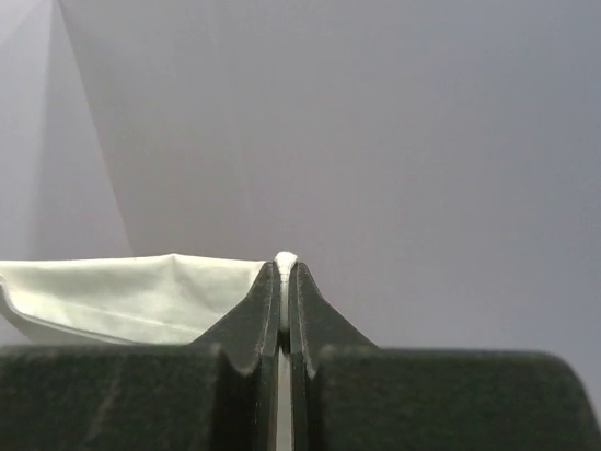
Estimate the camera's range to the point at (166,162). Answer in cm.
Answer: about 92.1 centimetres
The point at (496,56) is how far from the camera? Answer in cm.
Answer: about 57.5 centimetres
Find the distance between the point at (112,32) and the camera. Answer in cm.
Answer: about 86.3 centimetres
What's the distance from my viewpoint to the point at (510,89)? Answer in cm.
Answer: about 58.1 centimetres
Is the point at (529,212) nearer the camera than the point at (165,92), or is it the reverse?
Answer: the point at (529,212)
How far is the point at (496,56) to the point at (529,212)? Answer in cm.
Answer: about 22.4 centimetres
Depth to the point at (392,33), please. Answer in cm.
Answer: about 62.5 centimetres
